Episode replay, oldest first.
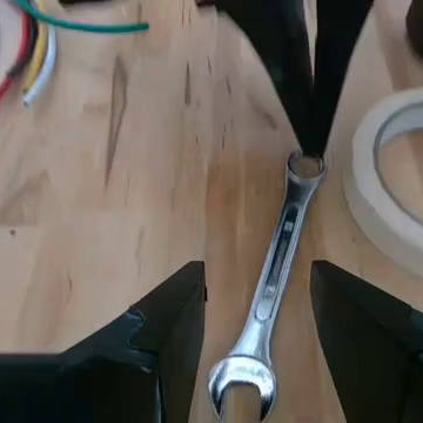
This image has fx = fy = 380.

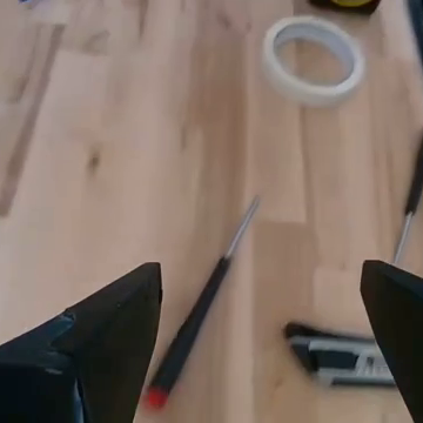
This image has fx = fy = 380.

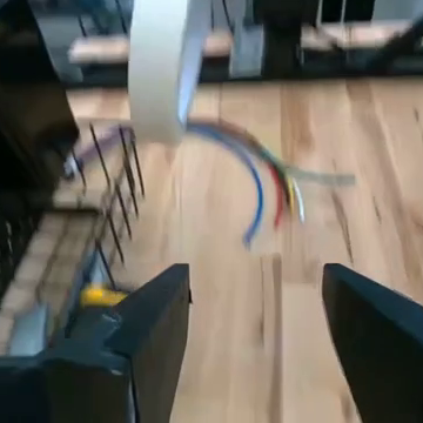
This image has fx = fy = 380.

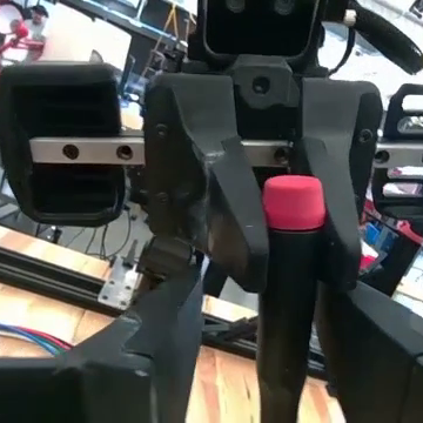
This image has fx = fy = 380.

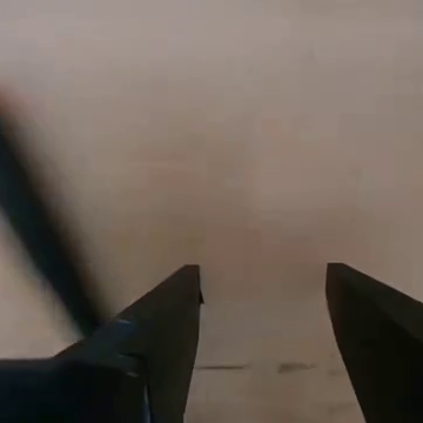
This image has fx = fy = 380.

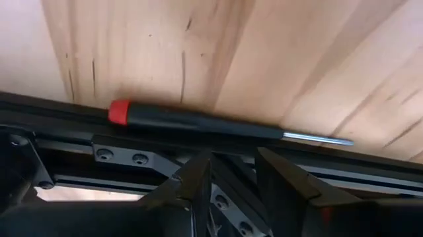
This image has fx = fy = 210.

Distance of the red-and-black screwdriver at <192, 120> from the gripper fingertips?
1.4 inches.
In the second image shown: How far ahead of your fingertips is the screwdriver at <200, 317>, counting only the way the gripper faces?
4.8 inches.
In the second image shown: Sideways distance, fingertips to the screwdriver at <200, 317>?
1.1 inches to the left.
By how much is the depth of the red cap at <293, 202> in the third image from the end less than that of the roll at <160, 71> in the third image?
2.3 inches.
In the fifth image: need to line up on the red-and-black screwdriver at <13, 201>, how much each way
2.7 inches to the left, 0.9 inches up.
